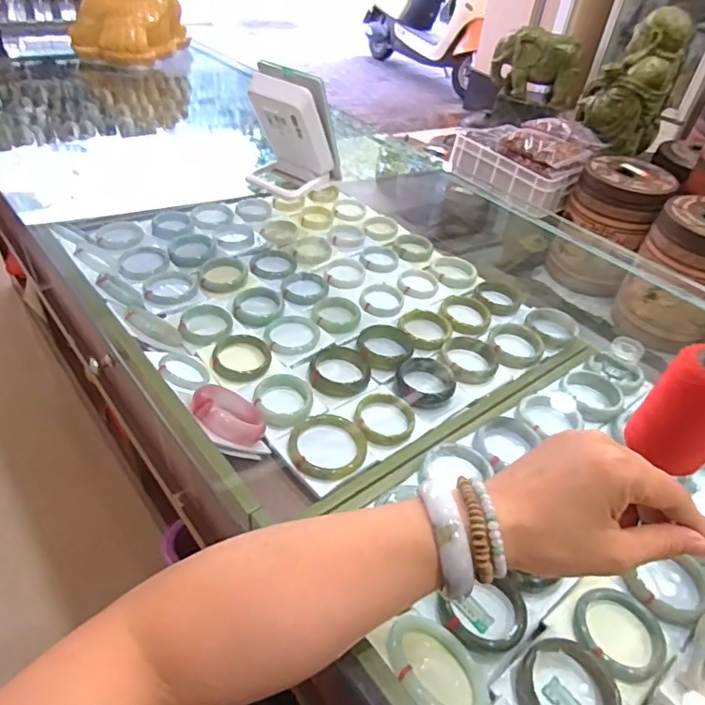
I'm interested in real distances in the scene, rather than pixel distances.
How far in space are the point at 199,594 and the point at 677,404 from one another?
35.3cm

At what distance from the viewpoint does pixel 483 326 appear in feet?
2.357

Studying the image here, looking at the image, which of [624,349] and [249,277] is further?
[249,277]

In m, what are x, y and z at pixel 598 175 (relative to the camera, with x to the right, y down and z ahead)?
(0.788, -0.569, 1.711)

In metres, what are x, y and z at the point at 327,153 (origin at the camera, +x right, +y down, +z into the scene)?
(-0.035, -0.273, 0.720)

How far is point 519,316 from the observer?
2.511 feet

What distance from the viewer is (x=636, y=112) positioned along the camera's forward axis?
1.823 metres

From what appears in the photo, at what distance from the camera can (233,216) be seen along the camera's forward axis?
875 mm

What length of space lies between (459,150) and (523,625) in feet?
6.189

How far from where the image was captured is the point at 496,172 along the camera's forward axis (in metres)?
1.947

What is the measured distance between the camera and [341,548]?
0.299 metres

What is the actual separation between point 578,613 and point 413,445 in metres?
0.201

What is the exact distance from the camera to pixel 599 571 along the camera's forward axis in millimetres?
288

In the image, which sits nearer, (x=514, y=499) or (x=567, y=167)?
(x=514, y=499)

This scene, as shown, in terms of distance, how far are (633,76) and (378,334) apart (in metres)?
1.668

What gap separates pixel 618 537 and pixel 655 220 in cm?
158.0

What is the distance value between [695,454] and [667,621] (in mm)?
135

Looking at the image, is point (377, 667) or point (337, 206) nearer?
point (377, 667)

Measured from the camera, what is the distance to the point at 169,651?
0.889ft

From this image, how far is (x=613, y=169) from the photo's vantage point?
5.644 ft

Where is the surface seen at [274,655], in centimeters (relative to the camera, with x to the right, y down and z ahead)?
(-4.3, 16.3, 28.5)

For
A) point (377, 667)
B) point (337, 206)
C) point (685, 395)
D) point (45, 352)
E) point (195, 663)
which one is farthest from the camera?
point (45, 352)

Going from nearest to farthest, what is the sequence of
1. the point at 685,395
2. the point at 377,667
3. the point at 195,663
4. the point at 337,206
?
the point at 195,663, the point at 377,667, the point at 685,395, the point at 337,206
